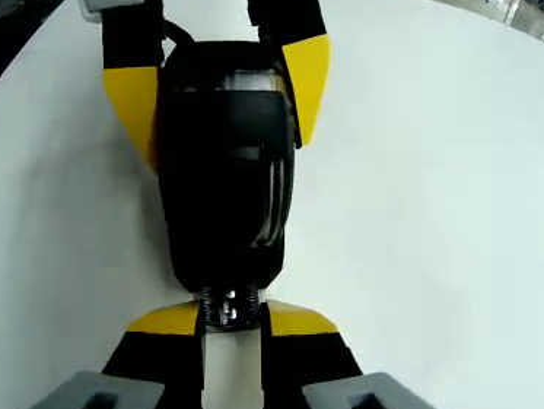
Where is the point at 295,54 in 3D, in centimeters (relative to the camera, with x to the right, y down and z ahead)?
(1.0, -5.6, 10.7)

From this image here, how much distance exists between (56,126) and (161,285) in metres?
0.14

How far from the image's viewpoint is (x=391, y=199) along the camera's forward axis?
17.8 centimetres

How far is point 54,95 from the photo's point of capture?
19.0 centimetres

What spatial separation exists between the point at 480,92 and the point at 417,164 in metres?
0.18

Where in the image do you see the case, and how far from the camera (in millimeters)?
[226, 158], 92 millimeters

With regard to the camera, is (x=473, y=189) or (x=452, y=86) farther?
(x=452, y=86)

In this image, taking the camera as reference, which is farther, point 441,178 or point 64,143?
point 441,178

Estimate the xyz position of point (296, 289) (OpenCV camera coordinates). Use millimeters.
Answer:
(12, 41, 143)

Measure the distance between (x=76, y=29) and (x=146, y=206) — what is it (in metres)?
0.26

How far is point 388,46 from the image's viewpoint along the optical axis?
0.29 meters

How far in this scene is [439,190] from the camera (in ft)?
0.61

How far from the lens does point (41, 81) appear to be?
0.651 ft

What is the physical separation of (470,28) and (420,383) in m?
0.54

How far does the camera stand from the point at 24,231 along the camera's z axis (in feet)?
0.43

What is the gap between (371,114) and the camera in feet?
0.71

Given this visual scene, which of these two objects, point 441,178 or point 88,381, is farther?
point 441,178

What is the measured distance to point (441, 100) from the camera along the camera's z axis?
246 millimetres
